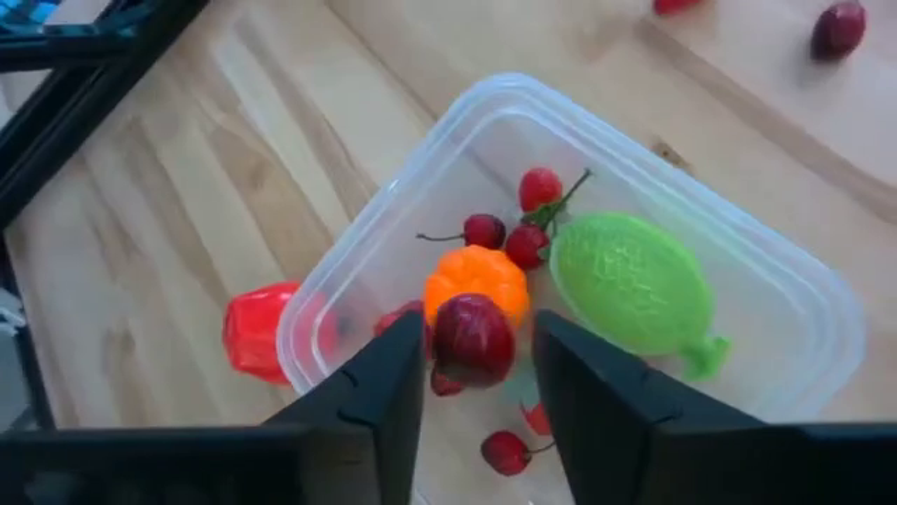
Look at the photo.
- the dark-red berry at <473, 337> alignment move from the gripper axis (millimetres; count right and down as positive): (-4, 3)
